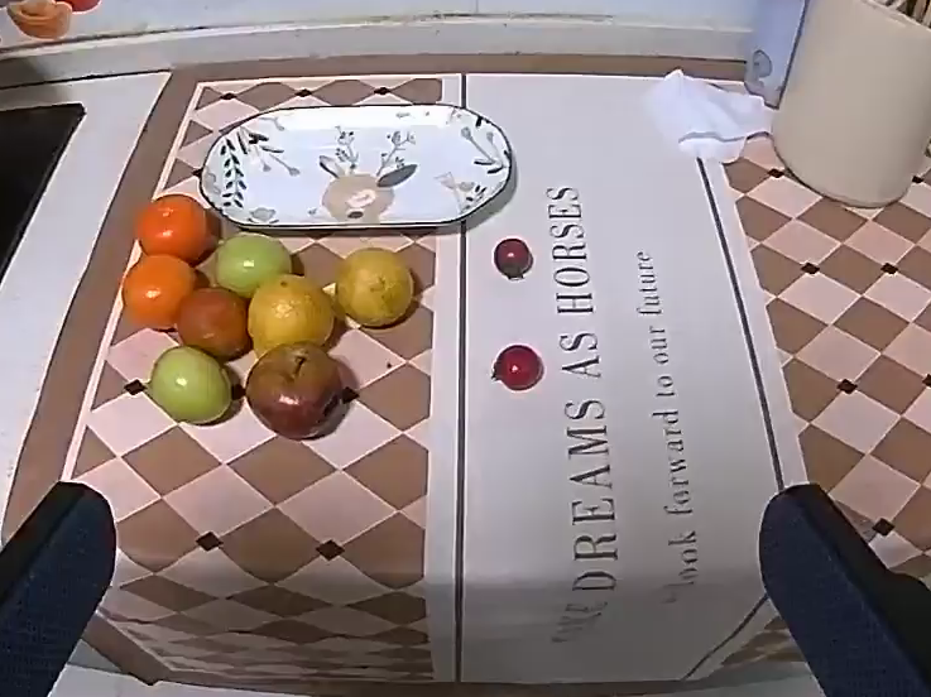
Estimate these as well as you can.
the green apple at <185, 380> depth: 52 centimeters
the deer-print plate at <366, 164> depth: 70 centimeters
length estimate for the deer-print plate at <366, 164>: 28 centimeters
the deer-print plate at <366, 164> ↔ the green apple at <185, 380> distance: 28 centimeters
